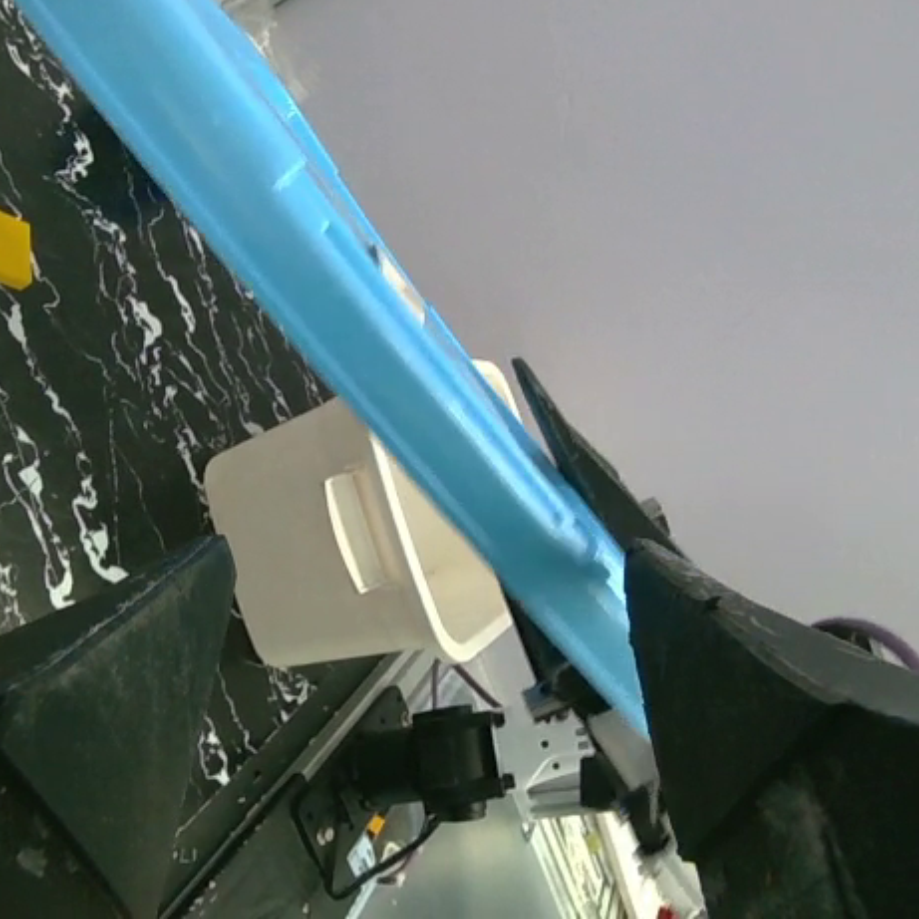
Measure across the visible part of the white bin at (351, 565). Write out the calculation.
Physical span ≈ 19.1 cm
Edges: (285, 422), (393, 651)
Span in the image = √((393 - 285)² + (651 - 422)²) = 253 px
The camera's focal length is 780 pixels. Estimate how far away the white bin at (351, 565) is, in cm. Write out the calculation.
Depth = focal length × physical span / span in the image = 780 × 19.1 / 253 = 58.9 cm
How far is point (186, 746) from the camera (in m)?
0.12
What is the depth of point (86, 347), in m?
0.57
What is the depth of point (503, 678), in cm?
98.8
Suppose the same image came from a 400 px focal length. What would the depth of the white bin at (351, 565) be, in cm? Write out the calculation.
Depth = focal length × physical span / span in the image = 400 × 19.1 / 253 = 30.2 cm
